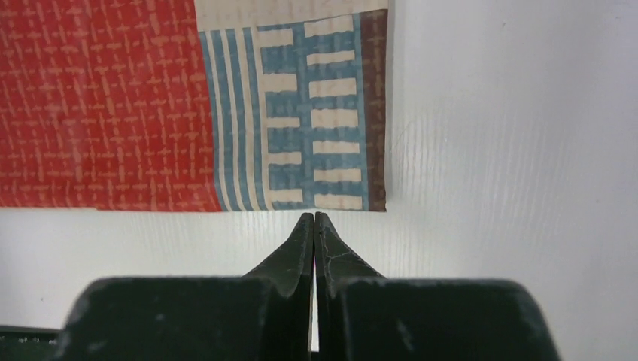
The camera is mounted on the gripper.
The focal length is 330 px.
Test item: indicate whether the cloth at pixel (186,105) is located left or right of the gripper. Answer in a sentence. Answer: Relative to the end effector, the cloth at pixel (186,105) falls on the left.
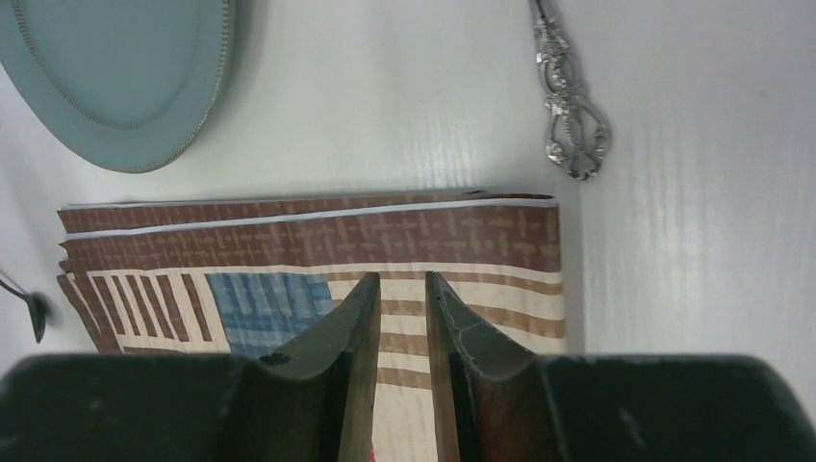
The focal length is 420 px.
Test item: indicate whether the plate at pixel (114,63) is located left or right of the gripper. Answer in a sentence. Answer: Relative to the end effector, the plate at pixel (114,63) falls on the left.
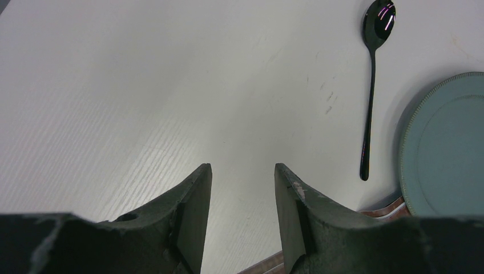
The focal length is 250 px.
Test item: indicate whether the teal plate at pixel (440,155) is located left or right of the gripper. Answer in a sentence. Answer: Relative to the end effector, the teal plate at pixel (440,155) falls on the right.
